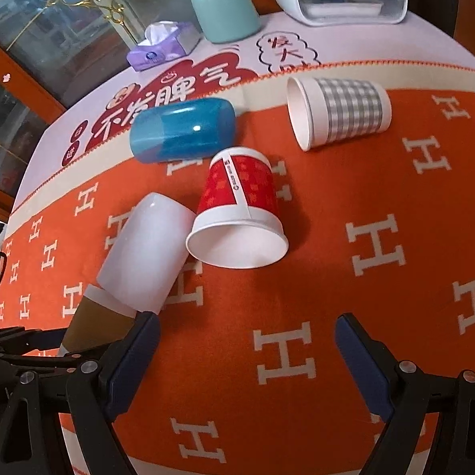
Question: Sweeping your eyes across the image from right to left, which do you reach first, the red cup at column 237, row 176 or the white cup at column 146, row 257?
Answer: the red cup

Question: Suppose a light puff of air blows the white cup at column 146, row 257 slightly toward the camera's right. Do the white cup at column 146, row 257 and the red cup at column 237, row 176 end up further apart or closer together?
Answer: closer together

